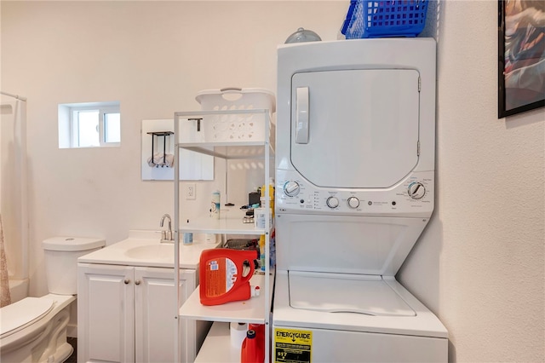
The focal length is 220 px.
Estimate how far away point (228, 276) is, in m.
1.02
